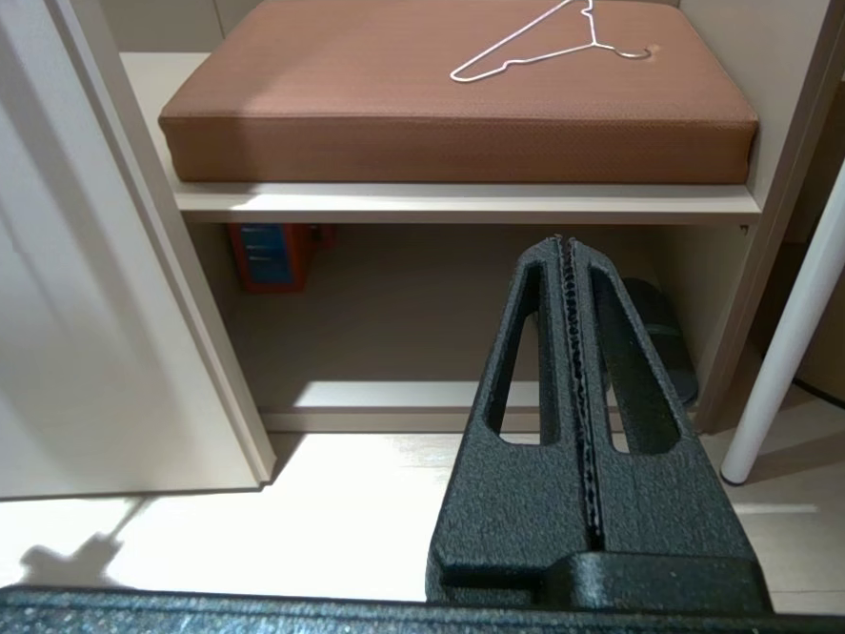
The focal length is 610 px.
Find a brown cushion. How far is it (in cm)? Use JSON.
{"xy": [320, 101], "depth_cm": 68.8}
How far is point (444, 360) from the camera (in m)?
1.003
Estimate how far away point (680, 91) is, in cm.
71.4
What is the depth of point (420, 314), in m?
1.077
